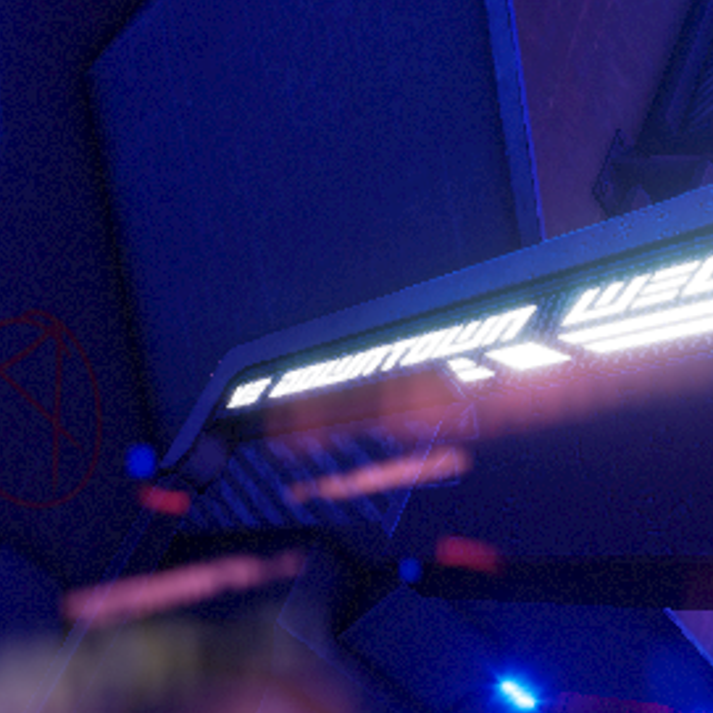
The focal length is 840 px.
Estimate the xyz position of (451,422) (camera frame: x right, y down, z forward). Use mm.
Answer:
(370, 288, 3423)

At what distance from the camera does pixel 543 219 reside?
5.51 meters

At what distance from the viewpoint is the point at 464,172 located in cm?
593

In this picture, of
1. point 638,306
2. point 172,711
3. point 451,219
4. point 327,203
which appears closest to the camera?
point 638,306

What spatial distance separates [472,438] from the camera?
326 cm

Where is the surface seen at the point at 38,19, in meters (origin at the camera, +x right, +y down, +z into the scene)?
(-3.24, -3.27, 9.09)

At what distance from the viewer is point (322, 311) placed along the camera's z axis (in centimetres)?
697

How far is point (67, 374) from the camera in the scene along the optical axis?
27.7ft

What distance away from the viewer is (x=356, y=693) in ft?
24.0

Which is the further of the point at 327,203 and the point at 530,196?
the point at 327,203

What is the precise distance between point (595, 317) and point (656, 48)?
4.18 m

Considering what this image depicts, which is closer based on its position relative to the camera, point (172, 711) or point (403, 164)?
point (403, 164)

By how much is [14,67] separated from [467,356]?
6910 mm

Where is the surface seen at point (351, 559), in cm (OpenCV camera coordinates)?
(-6, 188, 751)

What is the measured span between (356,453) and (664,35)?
3803 millimetres

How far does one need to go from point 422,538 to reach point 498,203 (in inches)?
126

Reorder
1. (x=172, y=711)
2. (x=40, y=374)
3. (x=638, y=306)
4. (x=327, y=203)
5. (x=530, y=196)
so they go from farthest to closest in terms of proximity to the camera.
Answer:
(x=40, y=374) → (x=172, y=711) → (x=327, y=203) → (x=530, y=196) → (x=638, y=306)

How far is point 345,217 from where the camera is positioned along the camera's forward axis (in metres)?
6.73

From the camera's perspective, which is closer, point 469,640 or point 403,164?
point 403,164

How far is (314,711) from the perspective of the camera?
7.24 meters

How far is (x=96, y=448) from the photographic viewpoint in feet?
27.9

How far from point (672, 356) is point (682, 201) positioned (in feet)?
2.65

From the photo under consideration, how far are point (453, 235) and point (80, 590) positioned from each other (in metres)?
5.06
